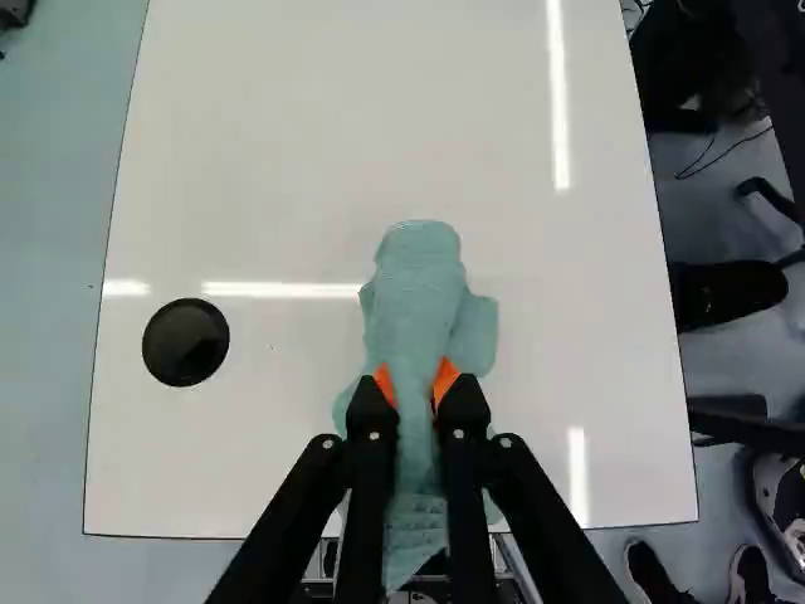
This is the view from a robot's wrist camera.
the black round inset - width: 9.1 centimeters
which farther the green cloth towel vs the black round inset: the black round inset
